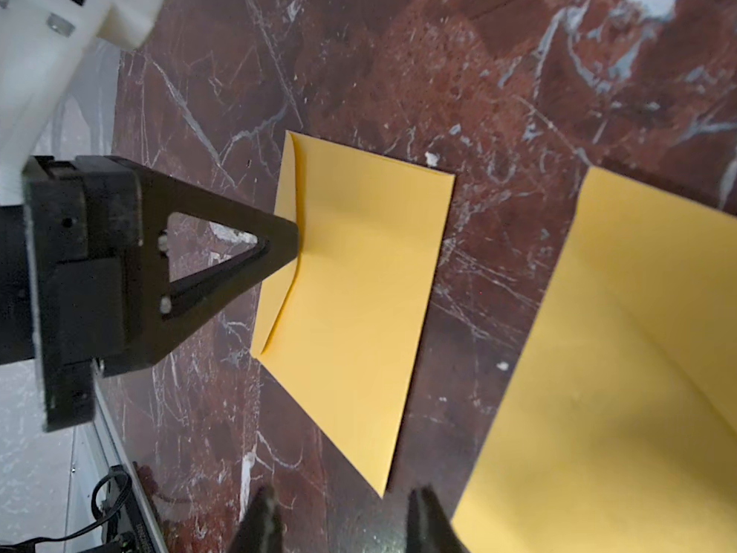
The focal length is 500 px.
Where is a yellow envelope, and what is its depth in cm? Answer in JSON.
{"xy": [345, 302], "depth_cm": 20.3}
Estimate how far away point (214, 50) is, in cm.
32.8
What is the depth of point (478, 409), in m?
0.150
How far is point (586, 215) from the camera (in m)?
0.125
